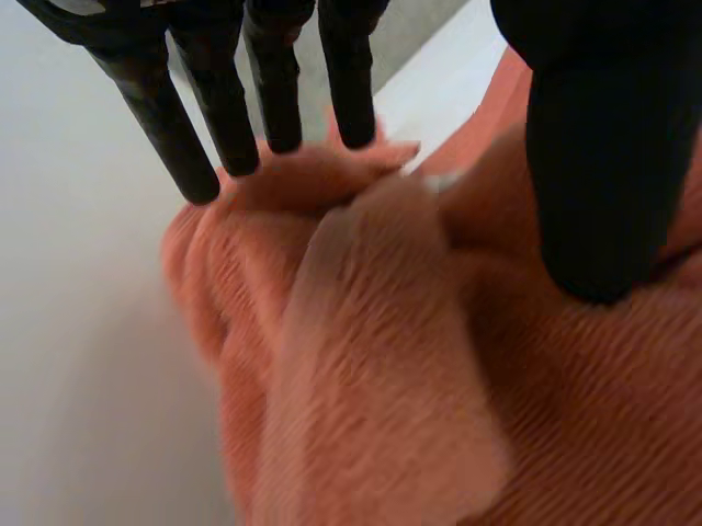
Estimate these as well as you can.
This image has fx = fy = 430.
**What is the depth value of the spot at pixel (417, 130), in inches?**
That's 13.6 in.

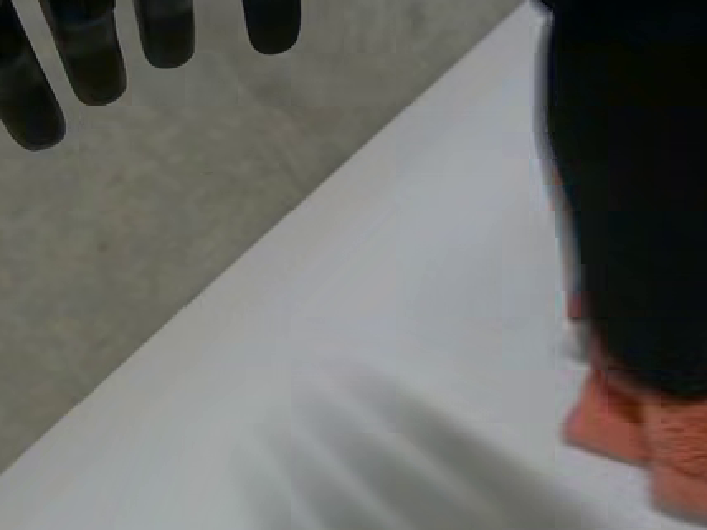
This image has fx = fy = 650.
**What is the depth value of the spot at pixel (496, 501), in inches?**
That's 9.1 in.

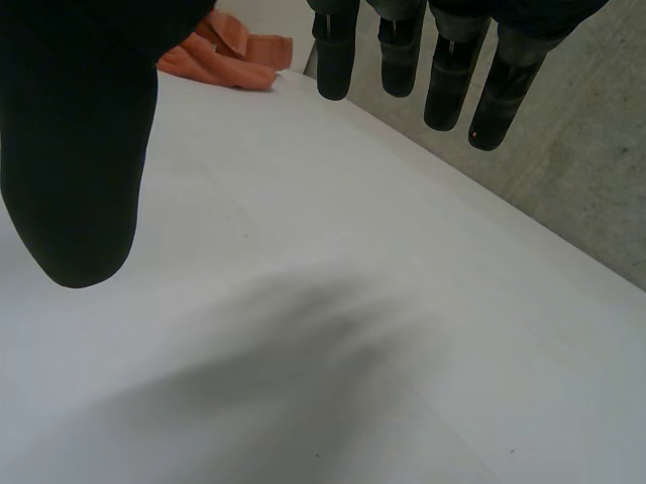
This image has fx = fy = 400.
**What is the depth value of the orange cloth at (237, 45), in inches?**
That's 26.7 in.

